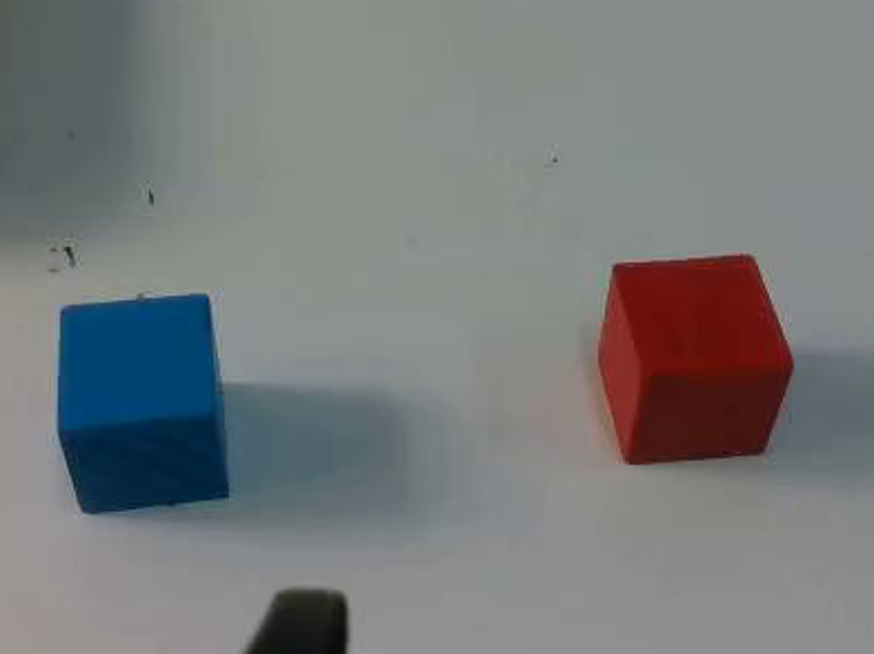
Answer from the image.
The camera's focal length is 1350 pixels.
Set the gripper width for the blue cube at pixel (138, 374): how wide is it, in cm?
4.9 centimeters.

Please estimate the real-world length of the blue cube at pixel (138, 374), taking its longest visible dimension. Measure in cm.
6.9 centimeters.

